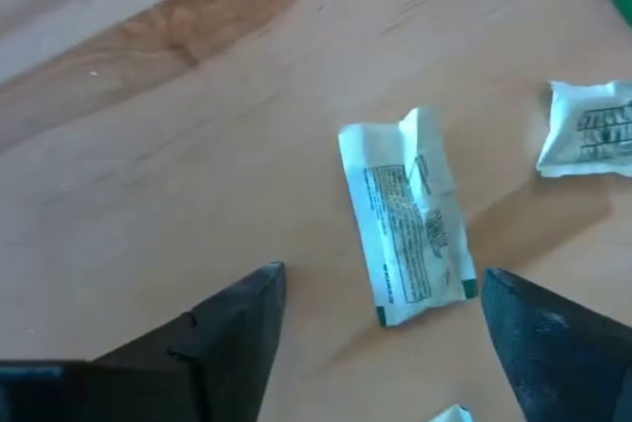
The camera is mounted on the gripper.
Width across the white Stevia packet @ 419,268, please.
3 cm.
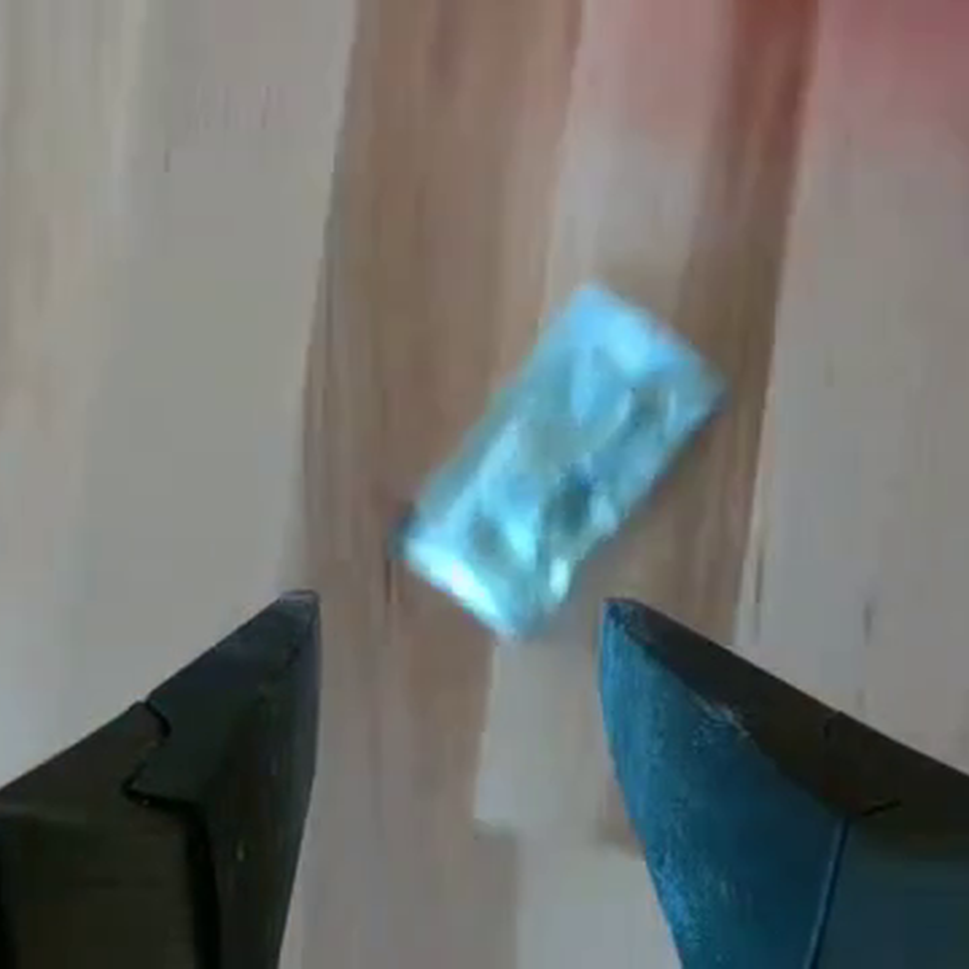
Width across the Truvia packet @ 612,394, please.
3 cm.
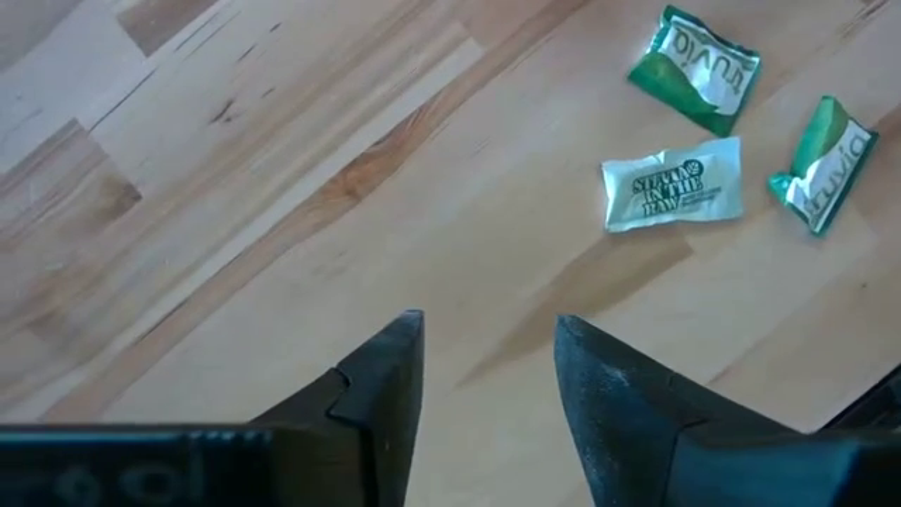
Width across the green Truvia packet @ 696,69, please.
5 cm.
